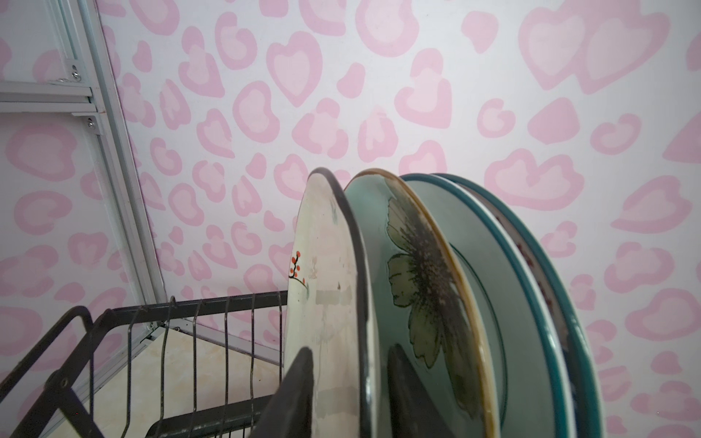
distance from camera to the surface at (483, 398) = 74 millimetres
depth margin the surface at (153, 96) over the surface at (261, 48) = 54 millimetres
the surface at (536, 203) or the surface at (136, 301) in front = the surface at (536, 203)
farther from viewpoint the surface at (584, 404) vs the surface at (204, 135) = the surface at (204, 135)
